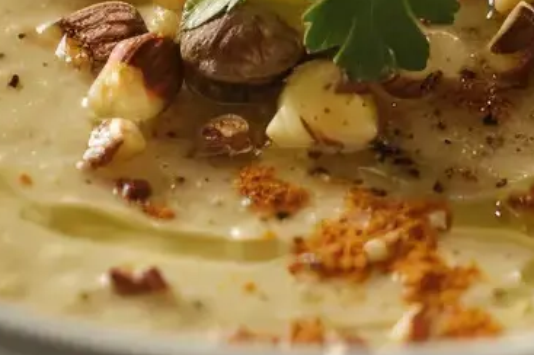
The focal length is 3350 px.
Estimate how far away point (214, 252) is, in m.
0.273
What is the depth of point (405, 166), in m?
0.283
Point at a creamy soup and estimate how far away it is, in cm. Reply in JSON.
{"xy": [246, 157], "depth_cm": 28.4}
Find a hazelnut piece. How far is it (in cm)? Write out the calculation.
Location: (239, 54)
Edges: (182, 64), (300, 44)
Size in the image = sqrt((300 - 182)^2 + (64 - 44)^2) = 120 px
Physical size ≈ 1.0 cm
Distance from the camera = focal length * physical size / size in the image = 3350 * 1.0 / 120 = 27.9 cm
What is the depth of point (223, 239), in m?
0.274
